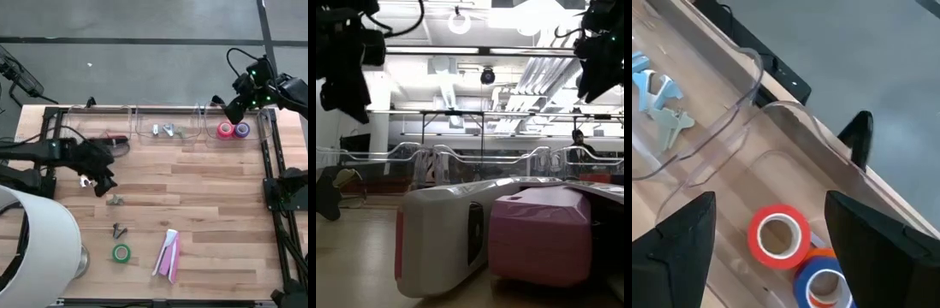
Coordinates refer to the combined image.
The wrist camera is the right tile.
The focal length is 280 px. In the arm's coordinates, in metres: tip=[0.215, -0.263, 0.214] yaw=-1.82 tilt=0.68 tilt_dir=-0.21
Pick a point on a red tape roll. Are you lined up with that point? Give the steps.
Red tape roll: at (778, 233)
Going straight down, the gripper lands at: (764, 228)
Gap right in the picture ≈ 0.017 m
Gap up in the picture ≈ -0.002 m
Picture right, in the arm's axes = (cos(yaw), sin(yaw)) = (cos(-1.82), sin(-1.82)) = (-0.247, -0.969)
Picture up, in the arm's axes = (-sin(yaw), cos(yaw)) = (0.969, -0.247)
Move = gap right × picture right + gap up × picture up = 0.017 × (-0.247, -0.969) + (-0.002) × (0.969, -0.247) = (-0.006, -0.016) m
Goal = tip + move = (0.215, -0.263) + (-0.006, -0.016) = (0.209, -0.279) m
Length of the move = √((-0.006)² + (-0.016)²) = 0.017 m
Lined up (within 0.02 m)? 0.017 < 0.02, so yes
